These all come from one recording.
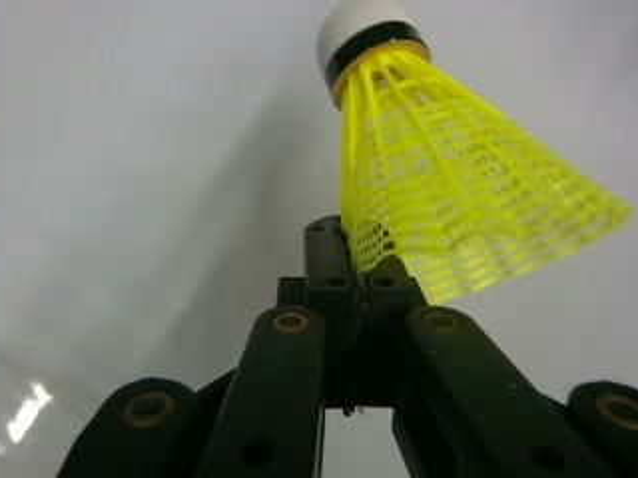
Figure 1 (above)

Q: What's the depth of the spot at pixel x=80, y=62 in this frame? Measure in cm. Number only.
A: 19.2
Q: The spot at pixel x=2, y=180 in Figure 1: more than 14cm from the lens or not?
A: Yes.
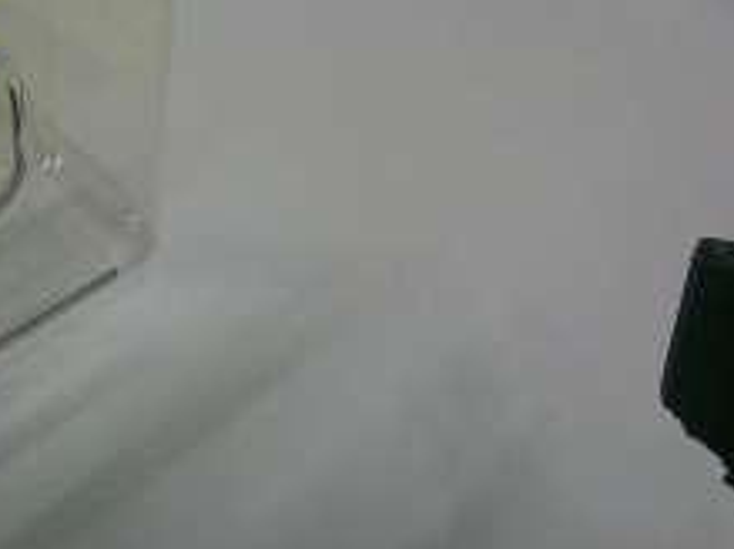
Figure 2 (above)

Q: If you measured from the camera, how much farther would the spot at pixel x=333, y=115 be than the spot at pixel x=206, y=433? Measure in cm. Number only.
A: 6.8
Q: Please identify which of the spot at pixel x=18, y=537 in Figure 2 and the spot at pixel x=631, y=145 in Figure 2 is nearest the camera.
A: spot at pixel x=18, y=537 in Figure 2
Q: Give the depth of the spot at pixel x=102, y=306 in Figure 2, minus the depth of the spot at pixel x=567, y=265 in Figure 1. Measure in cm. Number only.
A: -3.9
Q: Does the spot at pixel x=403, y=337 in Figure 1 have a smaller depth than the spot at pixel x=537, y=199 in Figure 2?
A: Yes.
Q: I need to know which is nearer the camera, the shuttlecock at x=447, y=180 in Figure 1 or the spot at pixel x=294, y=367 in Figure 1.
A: spot at pixel x=294, y=367 in Figure 1
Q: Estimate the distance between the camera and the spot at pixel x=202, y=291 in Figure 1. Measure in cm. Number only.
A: 18.2
